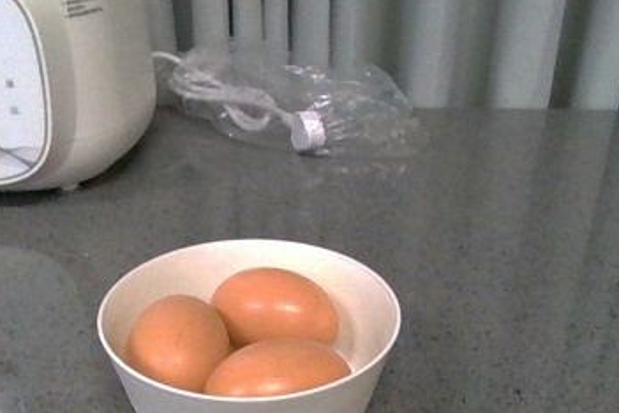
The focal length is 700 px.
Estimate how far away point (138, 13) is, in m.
0.520
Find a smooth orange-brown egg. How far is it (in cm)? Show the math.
Position in the image: (267, 304)
Endpoints: (216, 306), (334, 304)
Apparent size = sqrt((334 - 216)**2 + (306 - 304)**2) = 118 px
Real size ~ 5.1 cm
Distance = focal length * real size / apparent size = 700 * 5.1 / 118 = 30.3 cm
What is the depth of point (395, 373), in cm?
32.1
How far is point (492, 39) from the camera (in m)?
0.698
